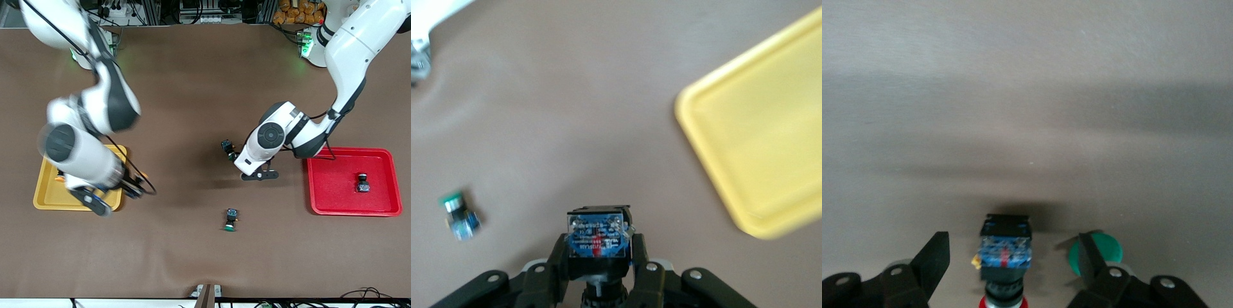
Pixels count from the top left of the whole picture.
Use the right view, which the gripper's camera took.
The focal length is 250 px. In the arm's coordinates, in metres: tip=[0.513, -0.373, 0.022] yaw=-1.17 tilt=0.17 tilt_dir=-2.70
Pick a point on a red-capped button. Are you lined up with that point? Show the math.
Red-capped button: at (1006, 254)
Where the gripper would land: (1013, 248)
Offset right in the image ≈ -0.005 m
Offset up in the image ≈ -0.003 m
Image right, in the arm's axes = (cos(yaw), sin(yaw)) = (cos(-1.17), sin(-1.17)) = (0.390, -0.921)
Image up, in the arm's axes = (-sin(yaw), cos(yaw)) = (0.921, 0.390)
Move = offset right * image right + offset up * image up = -0.005 * (0.390, -0.921) + (-0.003) * (0.921, 0.390) = (-0.005, 0.003) m
Target = tip + move = (0.513, -0.373) + (-0.005, 0.003) = (0.508, -0.370) m
Length of the move = sqrt((-0.005)^2 + 0.003^2) = 0.006 m
Lined up (within 0.02 m)? 0.006 < 0.02, so yes
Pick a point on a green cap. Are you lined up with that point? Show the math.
Green cap: at (1109, 247)
Where the gripper would land: (1013, 248)
Offset right in the image ≈ 0.068 m
Offset up in the image ≈ -0.007 m
Image right, in the arm's axes = (cos(yaw), sin(yaw)) = (cos(-1.17), sin(-1.17)) = (0.390, -0.921)
Image up, in the arm's axes = (-sin(yaw), cos(yaw)) = (0.921, 0.390)
Move = offset right * image right + offset up * image up = 0.068 * (0.390, -0.921) + (-0.007) * (0.921, 0.390) = (0.020, -0.065) m
Target = tip + move = (0.513, -0.373) + (0.020, -0.065) = (0.533, -0.438) m
Length of the move = sqrt(0.020^2 + (-0.065)^2) = 0.068 m
Lined up (within 0.02 m)? 0.068 >= 0.02, so no
